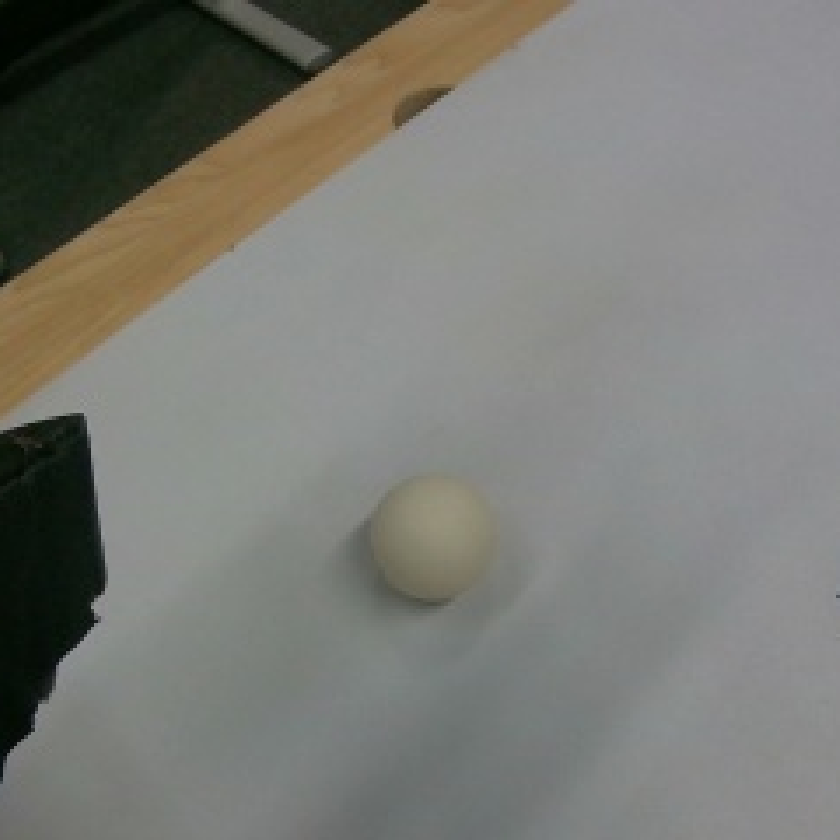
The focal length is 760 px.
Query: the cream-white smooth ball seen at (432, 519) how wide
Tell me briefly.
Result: 38 millimeters or so.
